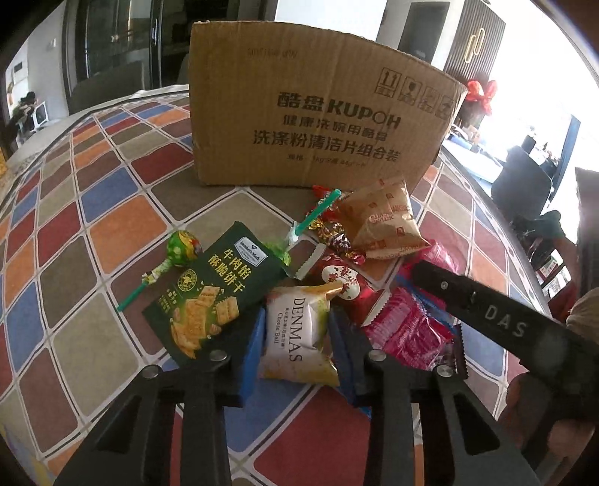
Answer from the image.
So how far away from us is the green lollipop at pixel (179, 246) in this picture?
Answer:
Somewhere near 13.1 centimeters.
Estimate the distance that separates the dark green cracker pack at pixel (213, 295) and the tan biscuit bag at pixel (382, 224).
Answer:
Just about 11.9 centimeters.
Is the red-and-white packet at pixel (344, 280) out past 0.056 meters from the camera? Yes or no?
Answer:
yes
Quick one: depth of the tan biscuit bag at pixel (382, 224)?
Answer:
That's 15.3 centimeters.
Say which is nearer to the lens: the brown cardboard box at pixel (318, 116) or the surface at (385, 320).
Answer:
The nearer one is the surface at (385, 320).
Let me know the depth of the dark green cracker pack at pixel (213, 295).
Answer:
Around 11.6 centimeters.
